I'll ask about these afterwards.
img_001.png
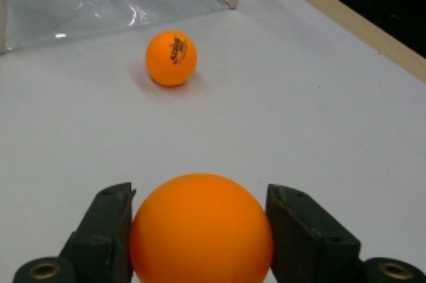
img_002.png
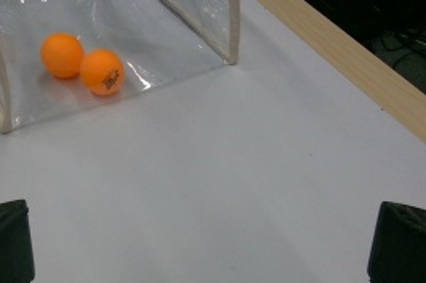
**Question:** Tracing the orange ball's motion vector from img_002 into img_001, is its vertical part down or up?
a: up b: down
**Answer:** b

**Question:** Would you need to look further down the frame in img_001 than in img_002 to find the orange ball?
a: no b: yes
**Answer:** b

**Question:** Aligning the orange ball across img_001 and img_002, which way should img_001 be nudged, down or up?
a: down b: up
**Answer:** b

